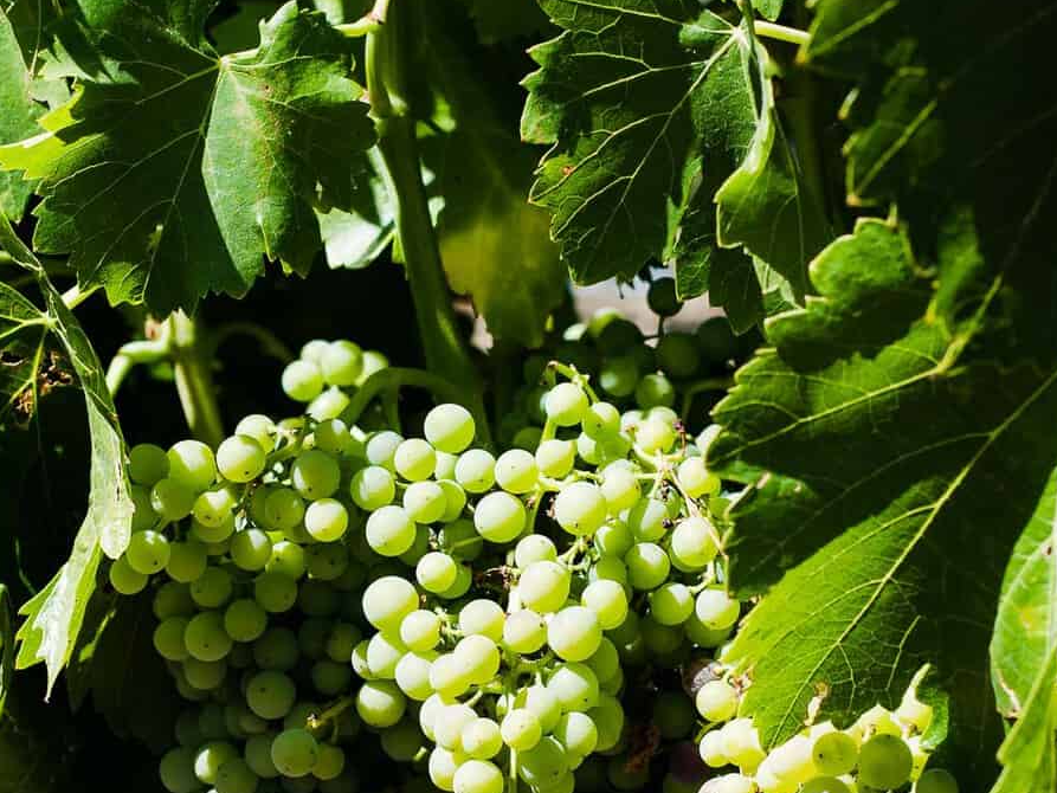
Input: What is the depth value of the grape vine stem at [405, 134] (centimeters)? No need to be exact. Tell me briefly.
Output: Approximately 82 centimetres.
